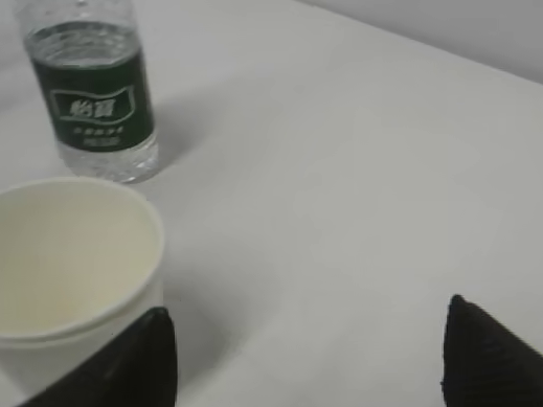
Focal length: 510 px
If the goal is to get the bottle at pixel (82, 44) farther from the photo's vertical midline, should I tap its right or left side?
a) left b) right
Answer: b
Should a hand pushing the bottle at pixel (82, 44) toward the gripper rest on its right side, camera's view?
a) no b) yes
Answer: a
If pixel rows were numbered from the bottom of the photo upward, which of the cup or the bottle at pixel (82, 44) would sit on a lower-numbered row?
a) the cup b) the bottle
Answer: a
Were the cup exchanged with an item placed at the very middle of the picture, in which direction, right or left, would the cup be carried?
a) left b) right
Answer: b
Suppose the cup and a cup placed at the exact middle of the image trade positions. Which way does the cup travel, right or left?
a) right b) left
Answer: b
